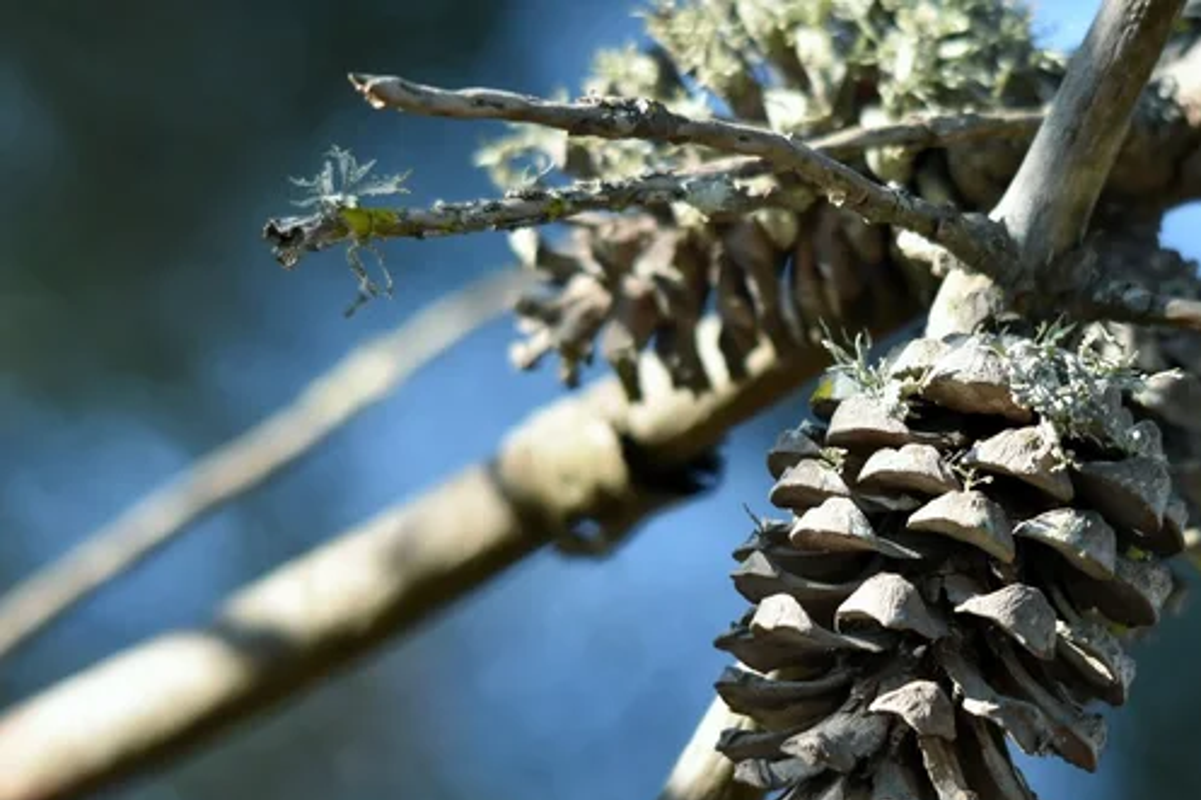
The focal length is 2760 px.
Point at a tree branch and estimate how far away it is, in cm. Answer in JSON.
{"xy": [639, 189], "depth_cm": 41.8}
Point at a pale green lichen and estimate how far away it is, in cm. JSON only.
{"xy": [356, 216], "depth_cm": 38.7}
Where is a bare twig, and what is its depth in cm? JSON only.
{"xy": [721, 138], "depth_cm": 40.7}
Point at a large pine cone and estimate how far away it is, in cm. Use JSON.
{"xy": [941, 612], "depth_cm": 42.9}
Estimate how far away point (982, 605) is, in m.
0.42
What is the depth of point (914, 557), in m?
0.43
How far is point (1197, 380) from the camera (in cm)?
52.3
